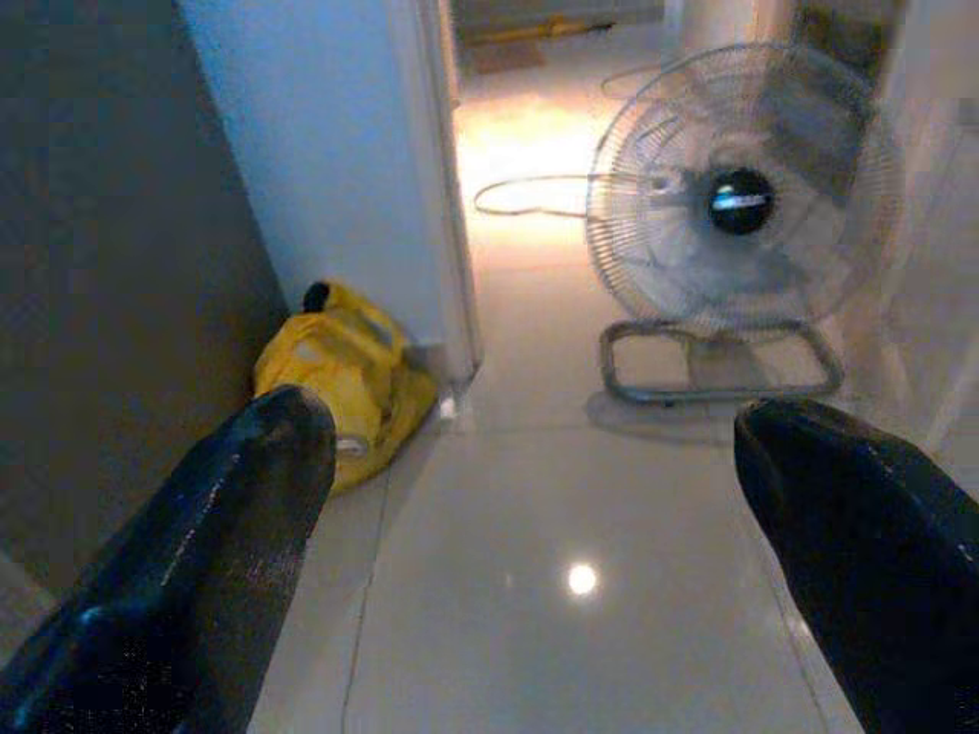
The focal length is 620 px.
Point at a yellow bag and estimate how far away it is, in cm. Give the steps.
Position in the image: (344, 375)
Endpoints: (292, 316), (398, 448)
Apparent size = √((398 − 292)² + (448 − 316)²) = 169 px
True size ≈ 26.9 cm
Distance = focal length × true size / apparent size = 620 × 26.9 / 169 = 98.7 cm
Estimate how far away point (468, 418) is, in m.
1.122
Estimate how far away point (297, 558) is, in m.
0.091
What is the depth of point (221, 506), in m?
0.068
